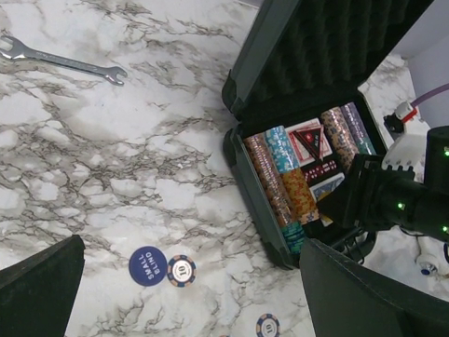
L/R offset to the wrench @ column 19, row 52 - left by 21.2 cm
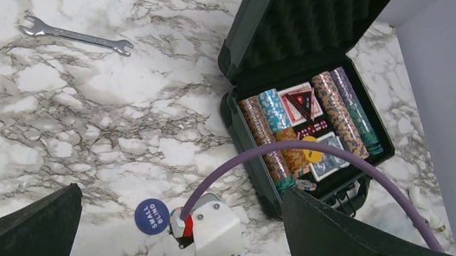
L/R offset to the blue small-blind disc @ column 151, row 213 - left by 5.1 cm
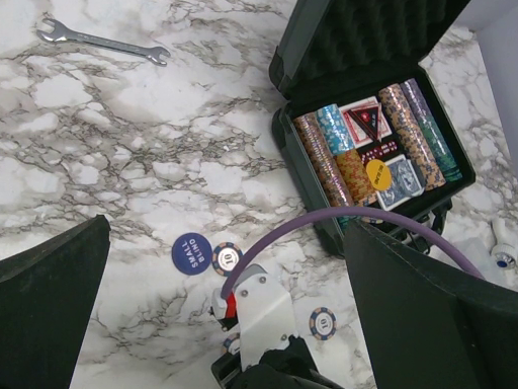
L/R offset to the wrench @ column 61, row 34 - left by 20.2 cm
